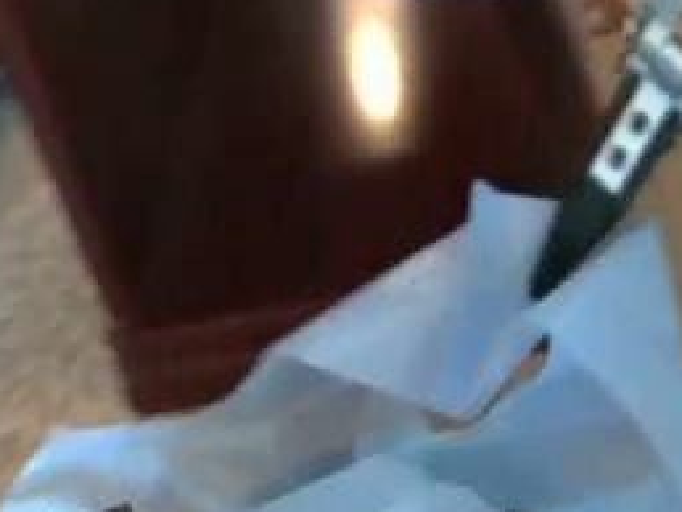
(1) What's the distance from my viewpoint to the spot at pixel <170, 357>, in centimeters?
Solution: Looks like 74.5 centimeters.
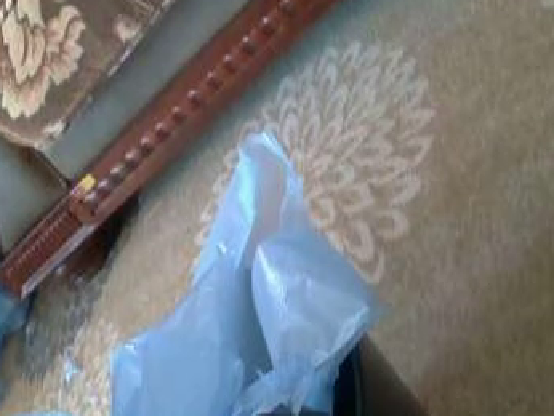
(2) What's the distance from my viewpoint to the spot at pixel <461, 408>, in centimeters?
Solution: Looks like 50.1 centimeters.
